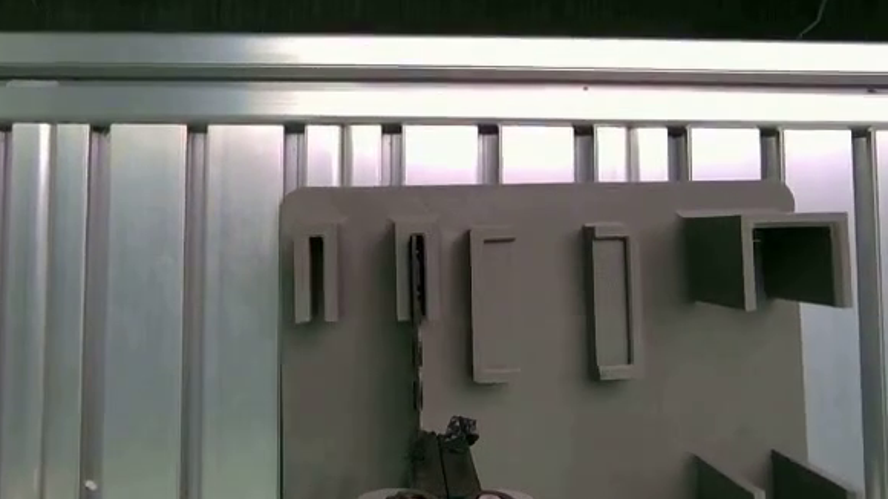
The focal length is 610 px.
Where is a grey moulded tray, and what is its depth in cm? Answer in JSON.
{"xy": [610, 326], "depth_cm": 23.1}
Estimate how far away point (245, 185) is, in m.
0.244
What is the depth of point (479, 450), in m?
0.236
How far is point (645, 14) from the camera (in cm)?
108.2
